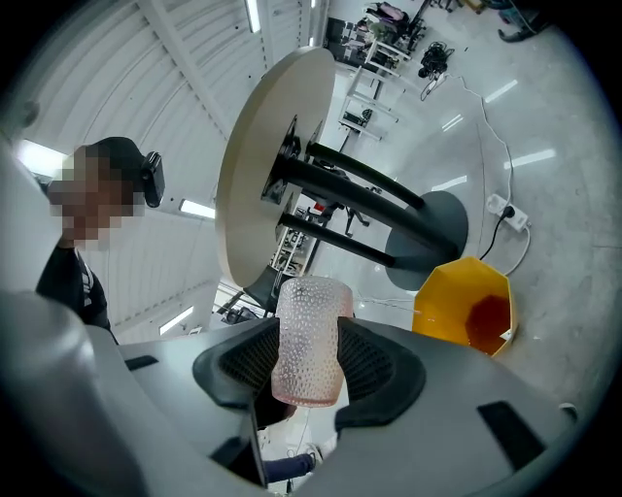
Q1. In this image, is the surface at (x=390, y=241) over 4 ft away from the camera? Write 1 for yes and 0 for no.
A1. 0

Q2. For this image, determine the depth of the surface at (x=183, y=214). (in feet) Just the number.
A2. 7.5

Q3. Tell me how far into the scene the surface at (x=270, y=281) sits, measured from the camera. (in feet) Just the number.
A3. 4.3

Q4. Give me the range from the camera to the surface at (x=213, y=321). (in feet) Just the number.
A4. 16.6

